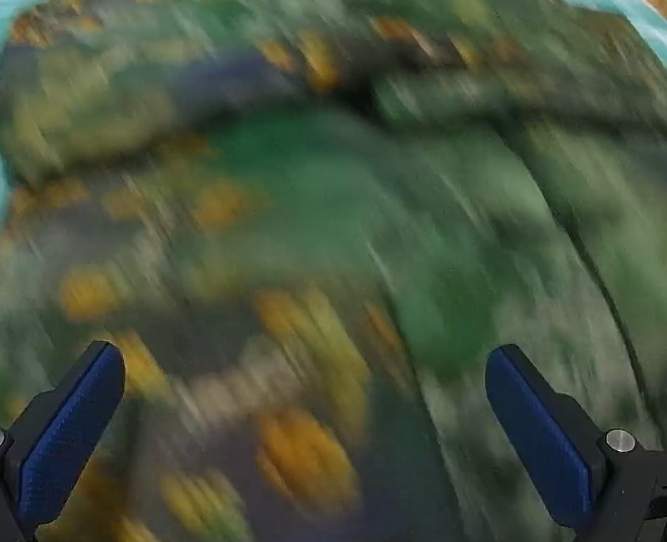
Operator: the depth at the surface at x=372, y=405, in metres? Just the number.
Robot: 0.127
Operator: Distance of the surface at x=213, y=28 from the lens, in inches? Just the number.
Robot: 7.7
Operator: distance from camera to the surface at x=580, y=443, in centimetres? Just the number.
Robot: 6.9
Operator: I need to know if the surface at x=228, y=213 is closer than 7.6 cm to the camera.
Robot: no
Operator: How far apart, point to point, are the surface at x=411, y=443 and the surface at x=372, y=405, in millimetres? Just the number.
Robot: 17
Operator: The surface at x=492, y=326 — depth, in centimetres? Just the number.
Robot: 14.5
